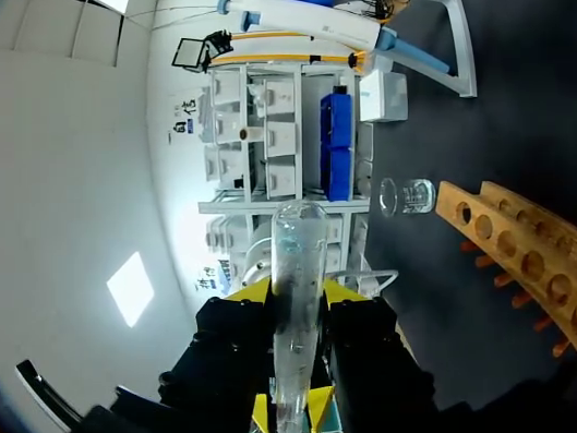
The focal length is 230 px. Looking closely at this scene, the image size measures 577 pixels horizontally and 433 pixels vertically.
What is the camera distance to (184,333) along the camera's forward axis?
290.6 cm

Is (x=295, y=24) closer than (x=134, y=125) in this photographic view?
Yes

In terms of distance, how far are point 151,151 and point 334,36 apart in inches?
106.04

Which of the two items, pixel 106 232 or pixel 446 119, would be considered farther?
pixel 106 232

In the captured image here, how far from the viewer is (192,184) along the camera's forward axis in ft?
7.770

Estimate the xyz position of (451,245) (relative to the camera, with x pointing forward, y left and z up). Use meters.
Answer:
(0.284, -0.245, -0.050)

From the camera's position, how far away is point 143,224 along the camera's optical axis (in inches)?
85.92

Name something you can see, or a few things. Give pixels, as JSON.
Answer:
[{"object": "beaker", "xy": [409, 197]}]

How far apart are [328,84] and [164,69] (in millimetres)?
1811

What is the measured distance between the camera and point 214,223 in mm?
2143

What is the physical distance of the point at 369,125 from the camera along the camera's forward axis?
6.112 ft

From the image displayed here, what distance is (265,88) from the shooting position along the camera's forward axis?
1.451m

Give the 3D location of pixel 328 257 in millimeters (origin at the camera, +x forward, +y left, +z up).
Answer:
(2122, -376, -393)

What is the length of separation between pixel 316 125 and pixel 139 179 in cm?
196.4

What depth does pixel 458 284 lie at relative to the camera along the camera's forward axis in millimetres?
259

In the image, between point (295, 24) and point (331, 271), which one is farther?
point (331, 271)

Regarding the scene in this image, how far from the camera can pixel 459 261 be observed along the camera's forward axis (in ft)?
0.856

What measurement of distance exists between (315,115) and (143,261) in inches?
94.59
